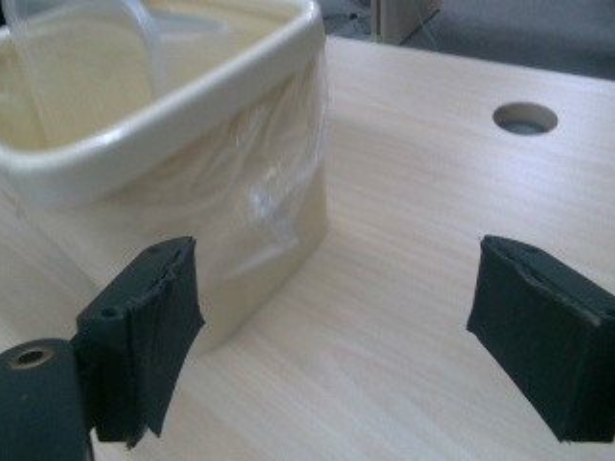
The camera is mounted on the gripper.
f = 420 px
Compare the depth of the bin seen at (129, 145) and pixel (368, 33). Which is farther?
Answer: pixel (368, 33)
